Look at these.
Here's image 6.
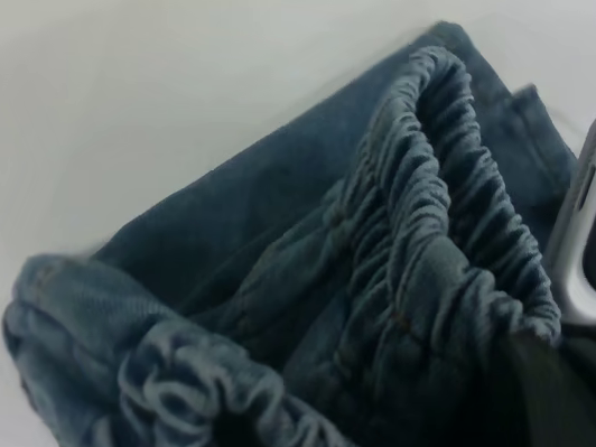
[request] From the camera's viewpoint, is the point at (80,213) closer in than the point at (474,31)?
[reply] Yes
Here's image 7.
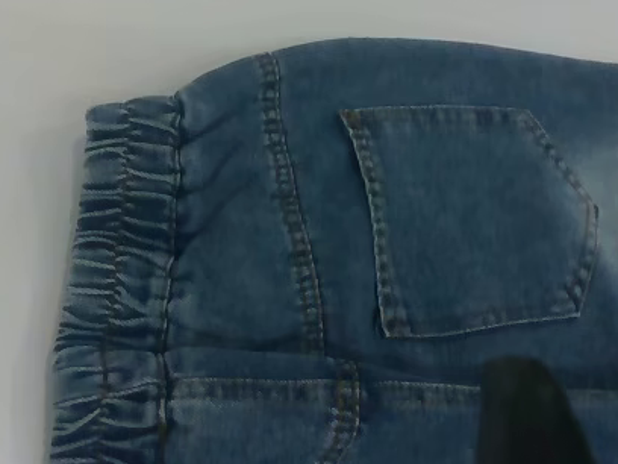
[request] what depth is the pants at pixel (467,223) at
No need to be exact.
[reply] Around 45 cm
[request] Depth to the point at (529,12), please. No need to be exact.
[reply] Around 56 cm
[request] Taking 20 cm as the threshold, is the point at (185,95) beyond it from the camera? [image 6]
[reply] Yes
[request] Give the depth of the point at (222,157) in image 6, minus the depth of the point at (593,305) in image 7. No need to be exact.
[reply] -8 cm
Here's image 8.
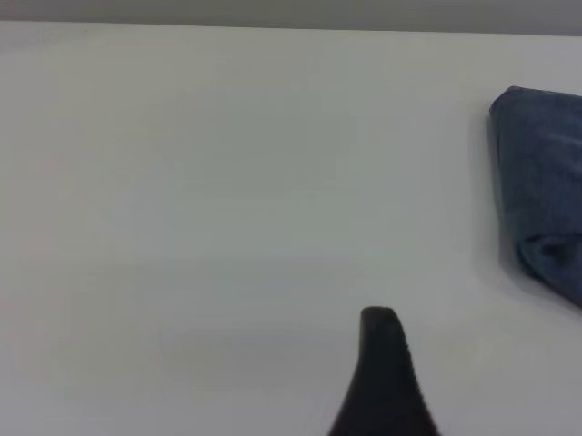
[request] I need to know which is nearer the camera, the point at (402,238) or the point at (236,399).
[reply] The point at (236,399)
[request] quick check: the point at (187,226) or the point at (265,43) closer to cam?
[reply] The point at (187,226)
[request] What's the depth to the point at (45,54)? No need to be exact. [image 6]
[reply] Around 36 cm
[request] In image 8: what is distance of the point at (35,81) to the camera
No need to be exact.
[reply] Around 62 cm
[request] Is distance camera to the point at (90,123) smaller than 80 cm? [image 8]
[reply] Yes
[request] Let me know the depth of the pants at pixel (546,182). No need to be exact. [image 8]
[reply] Around 53 cm
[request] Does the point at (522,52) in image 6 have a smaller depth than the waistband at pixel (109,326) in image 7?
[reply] No
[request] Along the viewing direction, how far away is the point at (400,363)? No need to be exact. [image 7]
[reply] Around 41 cm
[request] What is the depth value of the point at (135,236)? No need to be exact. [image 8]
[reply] Around 51 cm
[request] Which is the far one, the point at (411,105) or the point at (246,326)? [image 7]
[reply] The point at (411,105)
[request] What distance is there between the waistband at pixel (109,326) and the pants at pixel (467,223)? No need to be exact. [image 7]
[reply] Around 18 cm
